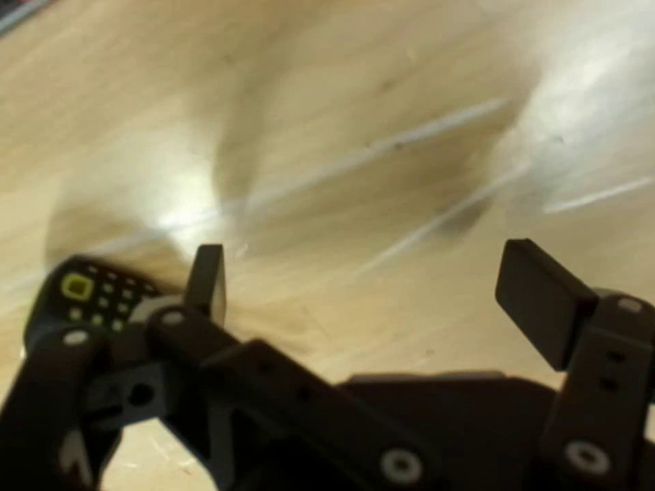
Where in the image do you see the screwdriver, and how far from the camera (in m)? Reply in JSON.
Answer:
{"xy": [88, 299], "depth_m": 0.155}

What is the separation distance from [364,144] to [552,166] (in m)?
0.061

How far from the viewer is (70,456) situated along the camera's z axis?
75 mm

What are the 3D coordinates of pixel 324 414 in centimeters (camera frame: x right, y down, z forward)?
(-0.1, 2.5, 7.5)

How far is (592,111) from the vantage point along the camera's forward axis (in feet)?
0.495

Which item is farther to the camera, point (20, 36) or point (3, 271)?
point (3, 271)

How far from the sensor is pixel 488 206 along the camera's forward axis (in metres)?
0.171

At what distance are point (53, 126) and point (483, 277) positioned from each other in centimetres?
15.4

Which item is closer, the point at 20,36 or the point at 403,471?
the point at 403,471

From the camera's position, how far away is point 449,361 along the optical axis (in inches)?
8.99

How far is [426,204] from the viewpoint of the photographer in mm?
168

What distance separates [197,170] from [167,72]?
1.22 inches

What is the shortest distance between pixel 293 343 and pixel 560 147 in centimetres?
12.5

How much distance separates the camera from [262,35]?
0.126m

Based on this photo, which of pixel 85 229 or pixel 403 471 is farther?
pixel 85 229

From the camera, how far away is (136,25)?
4.73 inches

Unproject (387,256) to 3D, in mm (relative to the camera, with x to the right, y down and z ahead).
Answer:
(21, 4, 183)

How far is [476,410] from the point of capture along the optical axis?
0.291 ft
